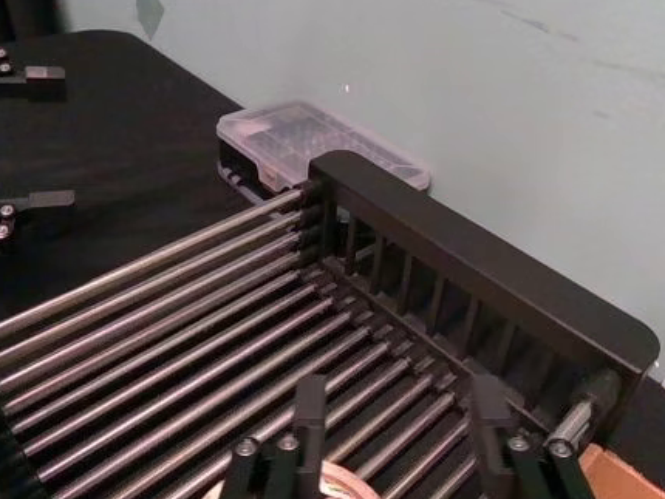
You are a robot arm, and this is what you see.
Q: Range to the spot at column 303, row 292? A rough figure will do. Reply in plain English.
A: Maybe 15 in.
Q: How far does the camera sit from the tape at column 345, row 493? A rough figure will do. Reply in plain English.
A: About 11 in.
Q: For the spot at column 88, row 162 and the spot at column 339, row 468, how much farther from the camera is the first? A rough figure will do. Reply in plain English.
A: Just about 9 in.
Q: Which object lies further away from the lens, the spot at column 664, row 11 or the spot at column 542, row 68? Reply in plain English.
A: It would be the spot at column 542, row 68.
